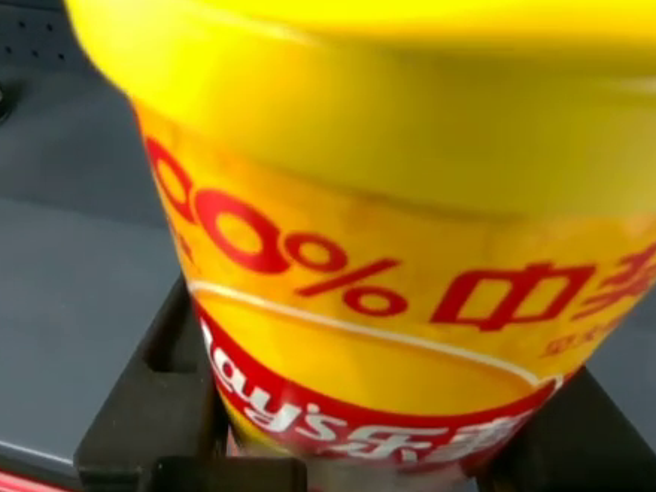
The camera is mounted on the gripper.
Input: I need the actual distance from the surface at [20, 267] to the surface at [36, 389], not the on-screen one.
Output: About 0.082m.
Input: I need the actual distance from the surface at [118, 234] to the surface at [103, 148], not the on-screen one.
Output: About 0.089m.
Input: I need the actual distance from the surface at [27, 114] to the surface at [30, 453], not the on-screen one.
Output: About 0.268m.
